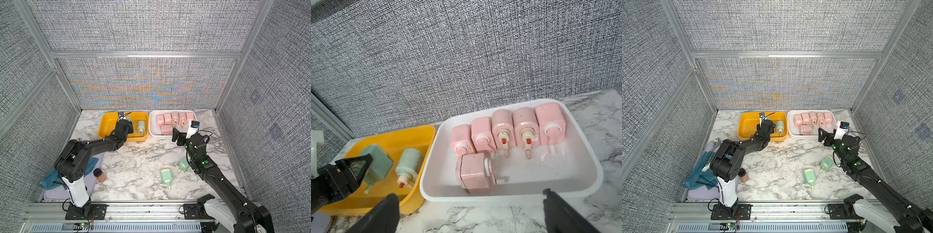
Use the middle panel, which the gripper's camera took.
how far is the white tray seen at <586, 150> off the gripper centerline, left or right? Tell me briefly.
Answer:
Maybe 0.214 meters to the right.
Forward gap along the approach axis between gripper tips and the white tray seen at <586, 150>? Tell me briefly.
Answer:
Approx. 0.163 meters.
